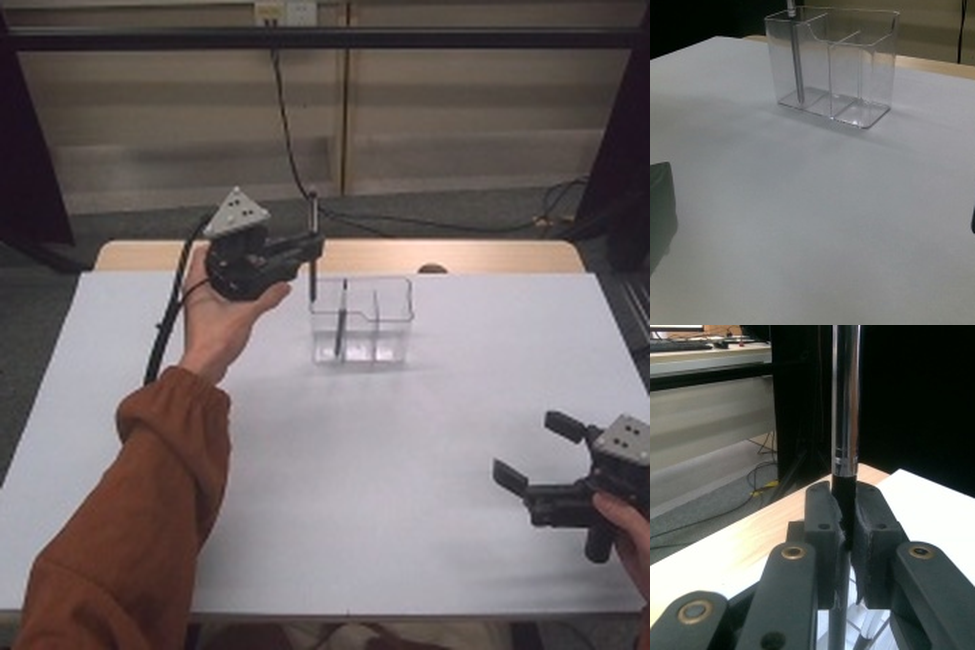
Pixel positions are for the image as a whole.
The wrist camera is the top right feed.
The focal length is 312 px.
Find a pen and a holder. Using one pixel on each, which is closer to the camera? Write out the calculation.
Pen: at (799, 68), depth ≈ 32.7 cm
Holder: at (858, 60), depth ≈ 27.7 cm
Depths: 27.7 < 32.7
Closer to the camera: holder
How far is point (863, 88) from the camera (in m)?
0.29
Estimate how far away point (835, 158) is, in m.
0.28
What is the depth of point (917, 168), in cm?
25.8
